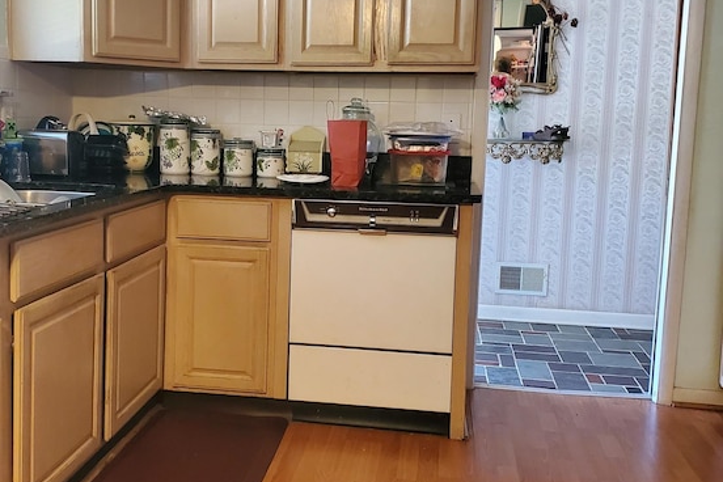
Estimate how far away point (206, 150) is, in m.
3.363
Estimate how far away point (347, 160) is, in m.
3.115
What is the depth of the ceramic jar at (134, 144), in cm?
336.1
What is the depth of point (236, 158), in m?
3.299
